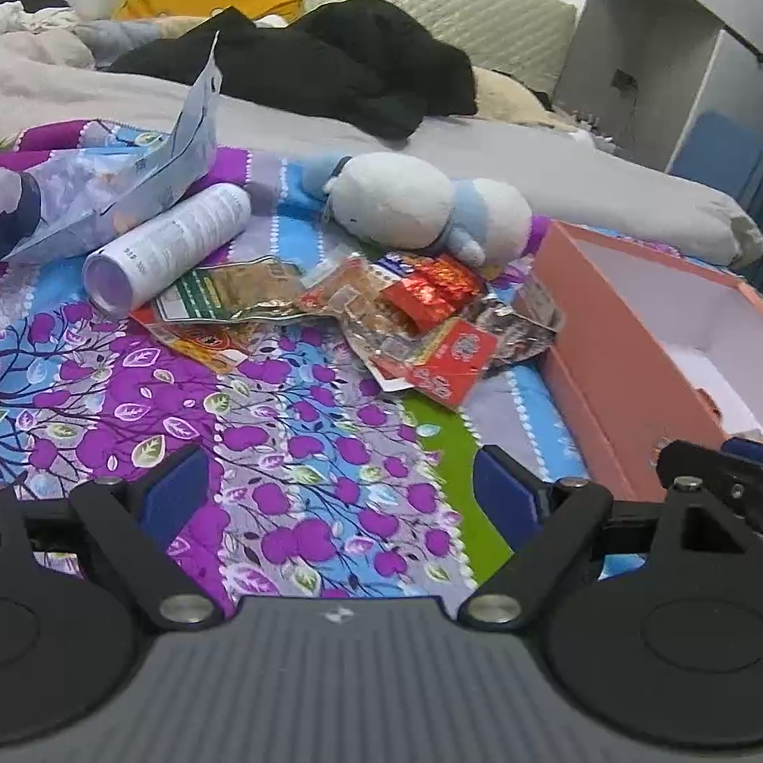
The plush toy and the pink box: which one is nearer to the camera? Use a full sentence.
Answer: The nearer to the camera, of the plush toy and the pink box, is the pink box.
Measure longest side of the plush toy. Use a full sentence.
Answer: The length of the plush toy is about 0.27 metres.
